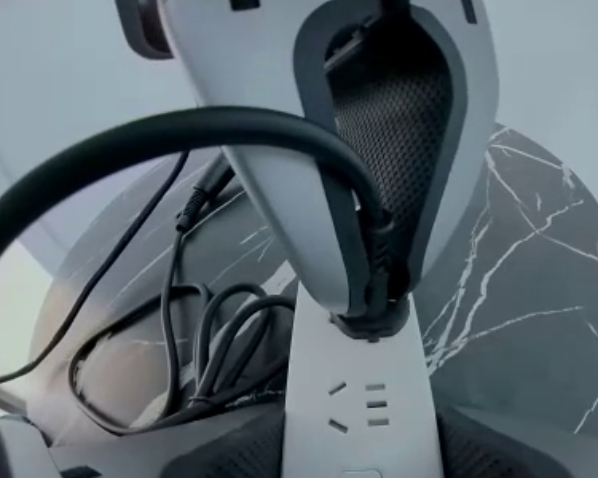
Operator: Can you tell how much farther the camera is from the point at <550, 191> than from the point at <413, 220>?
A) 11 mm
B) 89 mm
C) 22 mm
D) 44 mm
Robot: B
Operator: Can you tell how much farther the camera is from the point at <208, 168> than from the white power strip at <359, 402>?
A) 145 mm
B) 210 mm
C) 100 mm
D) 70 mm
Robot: B
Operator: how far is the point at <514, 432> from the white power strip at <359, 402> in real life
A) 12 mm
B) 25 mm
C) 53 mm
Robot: C
